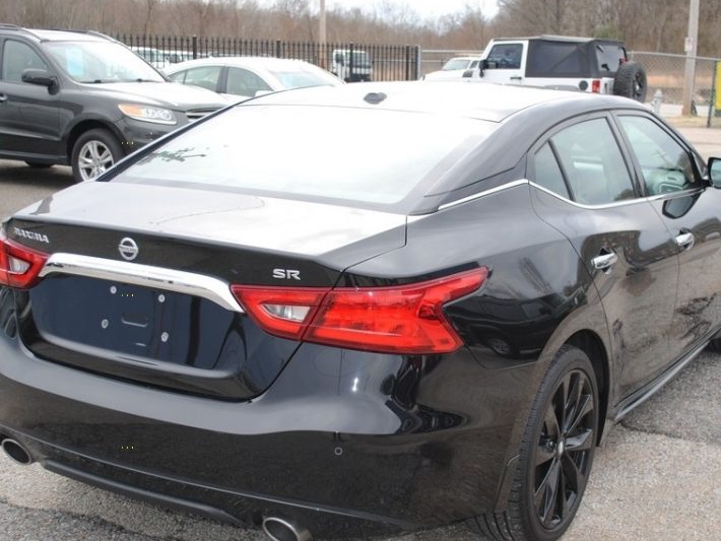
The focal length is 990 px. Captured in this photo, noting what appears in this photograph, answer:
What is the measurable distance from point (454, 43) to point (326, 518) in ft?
181

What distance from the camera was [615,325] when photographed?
12.3 feet

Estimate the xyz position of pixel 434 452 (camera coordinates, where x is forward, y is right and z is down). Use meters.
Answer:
(2.79, 0.21, 0.51)

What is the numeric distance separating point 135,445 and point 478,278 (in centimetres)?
112

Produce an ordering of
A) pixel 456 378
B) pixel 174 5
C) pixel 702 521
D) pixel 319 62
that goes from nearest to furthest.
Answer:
1. pixel 456 378
2. pixel 702 521
3. pixel 319 62
4. pixel 174 5

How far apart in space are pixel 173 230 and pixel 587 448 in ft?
5.71

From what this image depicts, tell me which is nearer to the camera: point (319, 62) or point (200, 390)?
point (200, 390)

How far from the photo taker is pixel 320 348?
2.72 meters

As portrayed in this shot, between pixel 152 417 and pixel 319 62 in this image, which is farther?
pixel 319 62

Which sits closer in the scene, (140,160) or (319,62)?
(140,160)

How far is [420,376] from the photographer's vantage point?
2.75 meters

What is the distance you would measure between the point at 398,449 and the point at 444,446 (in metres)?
0.16

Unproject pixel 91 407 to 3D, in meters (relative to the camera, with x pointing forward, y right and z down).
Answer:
(2.99, -0.80, 0.41)

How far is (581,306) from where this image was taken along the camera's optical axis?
341 cm

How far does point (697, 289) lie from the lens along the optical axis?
467cm

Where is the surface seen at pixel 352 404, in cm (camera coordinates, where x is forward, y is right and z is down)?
(270, -2, 37)

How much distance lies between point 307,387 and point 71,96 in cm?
931

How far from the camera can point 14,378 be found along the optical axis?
3.18m

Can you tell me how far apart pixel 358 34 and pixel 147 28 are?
45.9 ft

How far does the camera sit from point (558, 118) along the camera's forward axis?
389 centimetres

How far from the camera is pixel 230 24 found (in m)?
47.5

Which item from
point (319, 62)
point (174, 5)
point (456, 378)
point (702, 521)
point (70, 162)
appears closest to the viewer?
point (456, 378)

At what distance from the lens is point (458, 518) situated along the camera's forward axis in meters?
2.94
